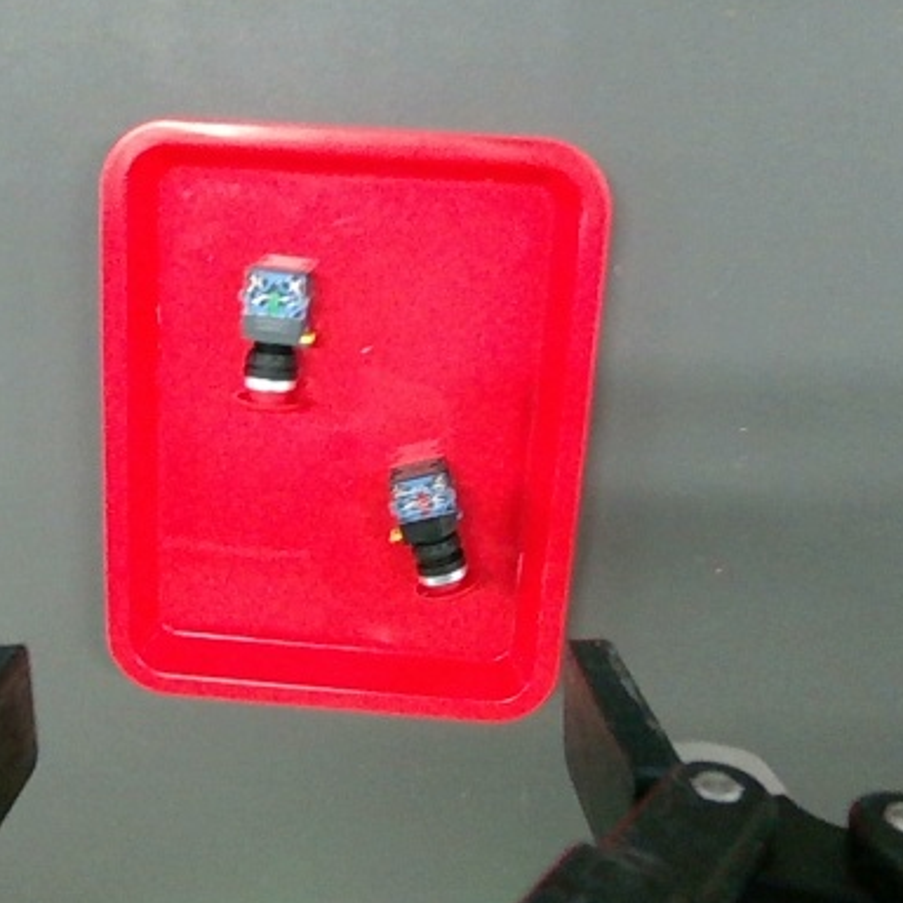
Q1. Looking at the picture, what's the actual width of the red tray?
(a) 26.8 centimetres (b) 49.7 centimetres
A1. (a)

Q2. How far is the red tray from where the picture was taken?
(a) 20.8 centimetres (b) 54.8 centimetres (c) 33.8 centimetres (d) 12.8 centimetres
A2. (b)

